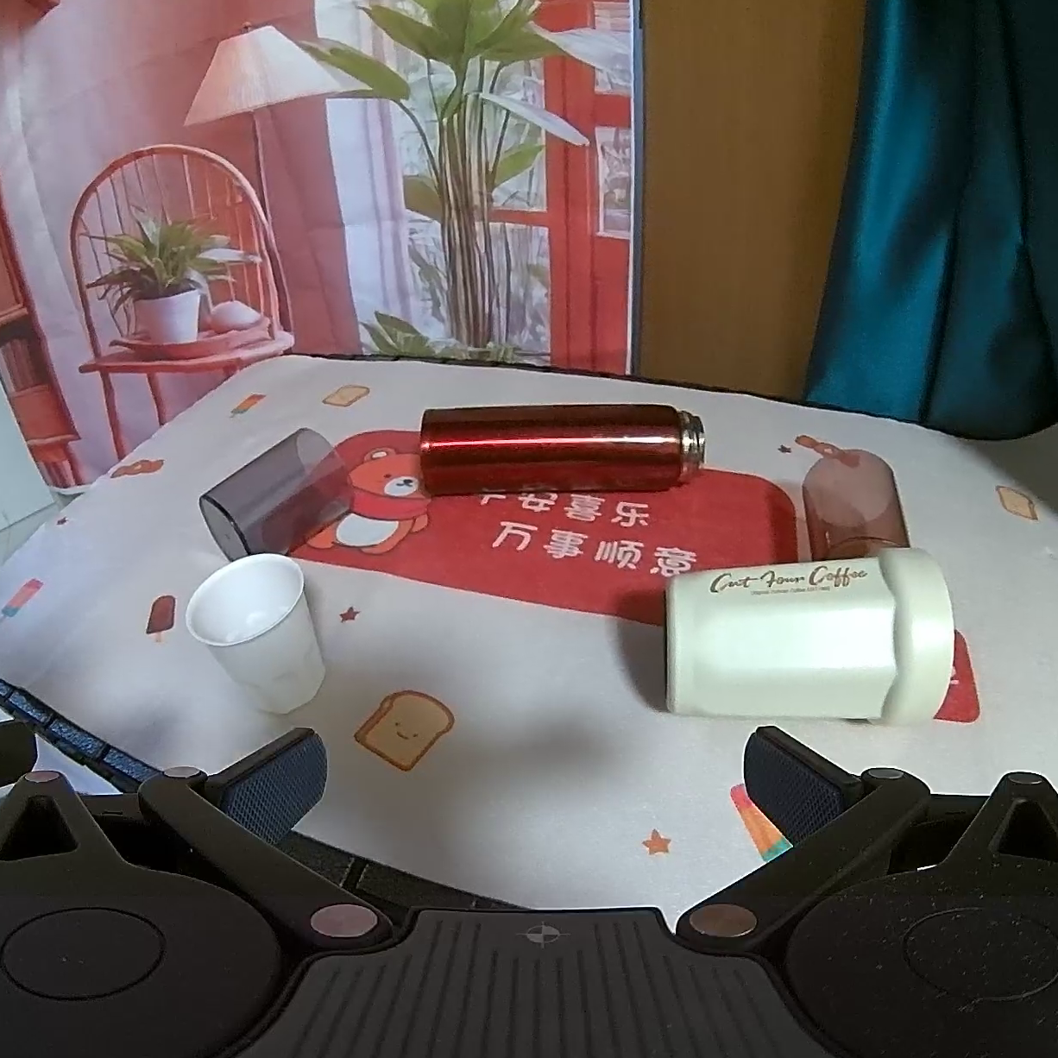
farther target (the white paper cup at pixel x=270, y=649, the red metal flask at pixel x=476, y=450) ... red metal flask
the red metal flask at pixel x=476, y=450 - width (centimetres) ... 6.2
the red metal flask at pixel x=476, y=450 longest visible dimension (centimetres) ... 19.8
